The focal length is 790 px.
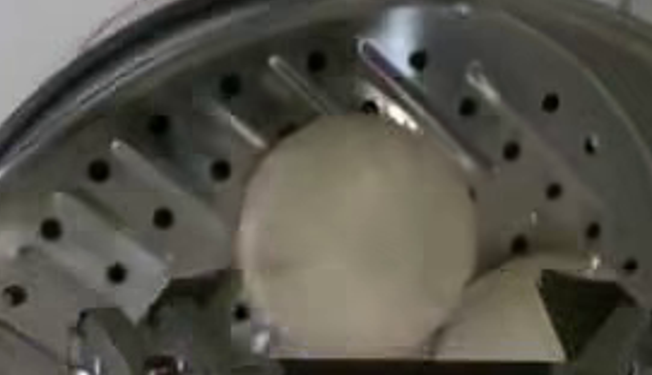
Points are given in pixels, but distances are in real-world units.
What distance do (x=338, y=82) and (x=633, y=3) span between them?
0.849 feet

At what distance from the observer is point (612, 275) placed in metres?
0.303

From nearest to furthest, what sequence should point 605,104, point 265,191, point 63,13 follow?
point 265,191 → point 605,104 → point 63,13

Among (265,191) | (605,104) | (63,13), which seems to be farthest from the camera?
(63,13)

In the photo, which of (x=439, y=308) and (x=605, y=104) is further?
(x=605, y=104)

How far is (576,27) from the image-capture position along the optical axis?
19.8 cm

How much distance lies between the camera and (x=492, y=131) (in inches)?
10.79

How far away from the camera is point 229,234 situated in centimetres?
25.8

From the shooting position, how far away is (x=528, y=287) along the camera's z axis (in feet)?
0.885

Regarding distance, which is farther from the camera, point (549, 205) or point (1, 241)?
point (549, 205)

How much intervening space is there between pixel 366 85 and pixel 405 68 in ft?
0.047

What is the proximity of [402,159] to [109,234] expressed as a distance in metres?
0.094

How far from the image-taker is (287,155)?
0.240 m

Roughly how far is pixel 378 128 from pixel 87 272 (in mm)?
101

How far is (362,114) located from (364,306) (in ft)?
0.202

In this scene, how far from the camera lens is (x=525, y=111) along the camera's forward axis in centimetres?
27.5

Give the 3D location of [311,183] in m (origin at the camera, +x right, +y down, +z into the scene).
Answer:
(-0.004, -0.001, 0.227)

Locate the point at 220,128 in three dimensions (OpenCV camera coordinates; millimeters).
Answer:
(-33, -19, 248)

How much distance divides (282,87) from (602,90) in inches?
4.61

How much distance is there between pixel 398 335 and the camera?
23.7cm

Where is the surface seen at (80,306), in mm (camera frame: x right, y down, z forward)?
(-76, 36, 254)

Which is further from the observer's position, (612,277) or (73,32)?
(73,32)

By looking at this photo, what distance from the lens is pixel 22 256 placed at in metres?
0.244
